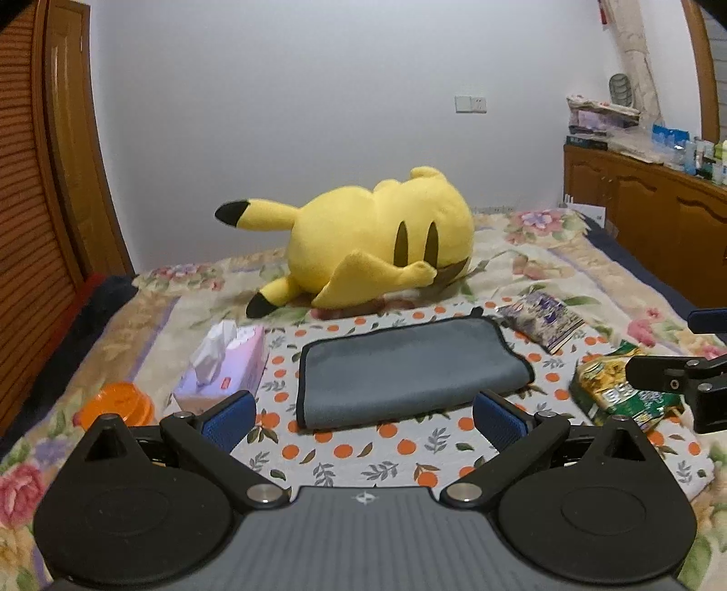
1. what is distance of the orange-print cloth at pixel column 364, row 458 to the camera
35.1 cm
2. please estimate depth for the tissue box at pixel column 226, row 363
42.4 cm
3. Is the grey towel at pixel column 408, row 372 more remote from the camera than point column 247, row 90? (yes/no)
No
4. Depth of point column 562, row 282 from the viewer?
67.2 cm
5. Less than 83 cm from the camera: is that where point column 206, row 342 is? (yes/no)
Yes
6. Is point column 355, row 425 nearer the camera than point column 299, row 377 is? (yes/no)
Yes
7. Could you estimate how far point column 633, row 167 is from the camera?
107.8 cm
